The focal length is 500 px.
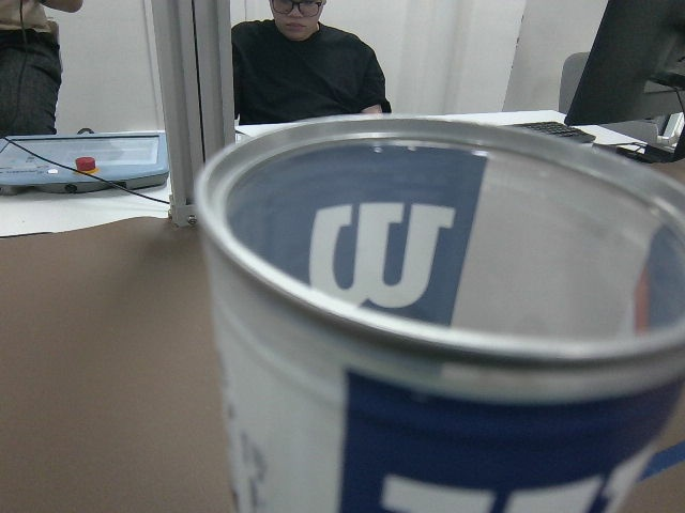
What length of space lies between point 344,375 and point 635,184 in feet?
0.471

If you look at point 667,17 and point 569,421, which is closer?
point 569,421

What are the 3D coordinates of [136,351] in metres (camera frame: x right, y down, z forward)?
(-0.144, 0.065, 0.347)

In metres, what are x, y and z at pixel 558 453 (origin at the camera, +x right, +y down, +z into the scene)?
(0.034, 0.031, 0.079)

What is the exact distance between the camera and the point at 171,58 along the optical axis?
42.2cm

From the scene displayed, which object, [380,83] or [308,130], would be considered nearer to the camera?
[308,130]

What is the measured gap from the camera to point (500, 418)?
73 millimetres

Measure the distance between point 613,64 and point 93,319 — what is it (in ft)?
2.839

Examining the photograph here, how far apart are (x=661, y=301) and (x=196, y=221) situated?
16.89 inches

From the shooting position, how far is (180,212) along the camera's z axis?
0.490 meters

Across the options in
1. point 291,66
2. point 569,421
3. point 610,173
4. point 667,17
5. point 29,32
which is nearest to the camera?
point 569,421

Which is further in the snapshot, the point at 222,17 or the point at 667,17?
the point at 667,17

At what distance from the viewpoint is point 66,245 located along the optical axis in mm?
461

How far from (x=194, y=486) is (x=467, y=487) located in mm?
219

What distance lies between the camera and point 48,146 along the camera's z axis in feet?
2.964

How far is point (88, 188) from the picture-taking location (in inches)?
31.22

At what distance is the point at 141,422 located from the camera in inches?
11.57

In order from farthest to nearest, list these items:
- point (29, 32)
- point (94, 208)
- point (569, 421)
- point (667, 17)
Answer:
point (29, 32) → point (667, 17) → point (94, 208) → point (569, 421)

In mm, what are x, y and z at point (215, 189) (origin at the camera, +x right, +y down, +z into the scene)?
(-29, -16, 114)

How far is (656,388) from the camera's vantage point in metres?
0.084

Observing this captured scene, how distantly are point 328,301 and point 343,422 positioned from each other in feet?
0.065

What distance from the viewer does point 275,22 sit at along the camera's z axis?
4.736 ft

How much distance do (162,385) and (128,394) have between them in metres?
0.020
